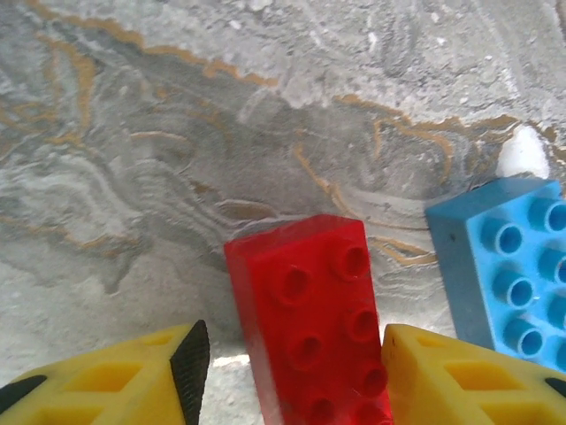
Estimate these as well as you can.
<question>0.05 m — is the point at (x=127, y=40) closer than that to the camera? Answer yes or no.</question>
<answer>no</answer>
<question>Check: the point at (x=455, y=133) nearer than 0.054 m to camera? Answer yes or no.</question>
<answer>no</answer>
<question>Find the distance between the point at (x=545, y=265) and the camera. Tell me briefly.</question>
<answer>The z-distance from the camera to the point at (x=545, y=265) is 0.097 m.</answer>
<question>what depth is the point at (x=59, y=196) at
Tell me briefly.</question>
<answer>The camera sees the point at (x=59, y=196) at a depth of 0.088 m.</answer>
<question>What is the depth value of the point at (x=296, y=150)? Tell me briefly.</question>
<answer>The point at (x=296, y=150) sits 0.099 m from the camera.</answer>
